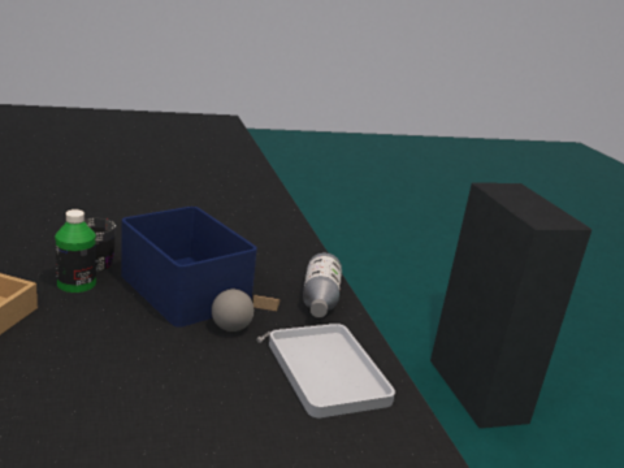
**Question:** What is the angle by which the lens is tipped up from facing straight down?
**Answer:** Around 66°

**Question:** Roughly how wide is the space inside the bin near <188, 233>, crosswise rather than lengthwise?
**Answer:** Around 6.1 in

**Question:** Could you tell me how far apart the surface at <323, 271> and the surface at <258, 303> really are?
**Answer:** Around 5.4 in

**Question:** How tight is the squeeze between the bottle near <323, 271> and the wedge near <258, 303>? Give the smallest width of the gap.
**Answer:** Around 1.8 in

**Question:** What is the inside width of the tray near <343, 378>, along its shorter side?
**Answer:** Around 5.2 in

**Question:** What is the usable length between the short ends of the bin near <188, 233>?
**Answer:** Around 8.4 in

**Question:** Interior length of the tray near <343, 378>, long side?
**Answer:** Around 7.8 in

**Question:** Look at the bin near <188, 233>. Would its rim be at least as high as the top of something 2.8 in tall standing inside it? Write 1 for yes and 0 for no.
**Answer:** 1

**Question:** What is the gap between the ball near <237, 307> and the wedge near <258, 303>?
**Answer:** Around 2.0 in

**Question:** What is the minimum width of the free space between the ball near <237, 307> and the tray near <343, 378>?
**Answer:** Around 1.7 in

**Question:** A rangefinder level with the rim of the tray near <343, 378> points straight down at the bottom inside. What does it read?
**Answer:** Around 0.6 in

